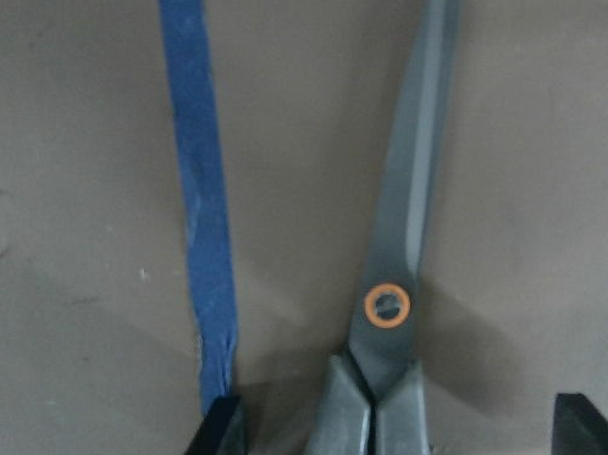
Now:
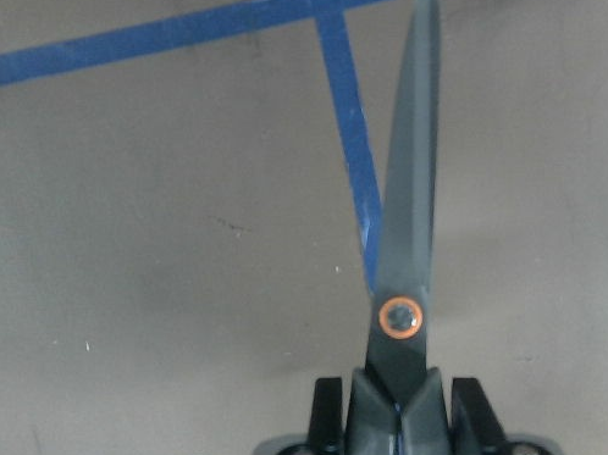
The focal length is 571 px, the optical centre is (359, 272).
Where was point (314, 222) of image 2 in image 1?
[111, 193]
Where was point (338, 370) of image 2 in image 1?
[134, 436]
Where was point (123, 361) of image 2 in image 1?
out of view
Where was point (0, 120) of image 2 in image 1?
out of view
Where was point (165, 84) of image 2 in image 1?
out of view
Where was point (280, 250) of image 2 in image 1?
[50, 232]
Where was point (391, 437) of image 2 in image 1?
moved
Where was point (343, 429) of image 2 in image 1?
on the gripper
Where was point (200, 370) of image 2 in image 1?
out of view
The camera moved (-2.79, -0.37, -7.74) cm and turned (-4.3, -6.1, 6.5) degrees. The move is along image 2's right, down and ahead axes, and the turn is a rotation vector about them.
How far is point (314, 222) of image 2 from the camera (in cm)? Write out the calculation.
Match in image 1: (111, 193)
Lens distortion: small
Without the rotation = (111, 193) rotated by (4.3, 6.1, -6.5) degrees = (169, 177)
Shift in x = 169 − 314 = -145 px
Pixels from centre = 169 − 359 = -190 px
Depth = (focal length × move right − pixels from centre × move ahead) ÷ shift = (571 × (-2.79) − (-190) × (-7.74)) ÷ (-145) = (-1593.09 − 1470.6) ÷ (-145) = -3063.69 ÷ (-145) = 21.1 cm
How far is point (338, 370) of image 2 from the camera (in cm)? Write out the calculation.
Match in image 1: (134, 436)
Lens distortion: small
Without the rotation = (134, 436) rotated by (4.3, 6.1, -6.5) degrees = (221, 406)
Shift in x = 221 − 338 = -117 px
Pixels from centre = 221 − 359 = -138 px
Depth = (focal length × move right − pixels from centre × move ahead) ÷ shift = (571 × (-2.79) − (-138) × (-7.74)) ÷ (-117) = (-1593.09 − 1068.12) ÷ (-117) = -2661.21 ÷ (-117) = 22.7 cm
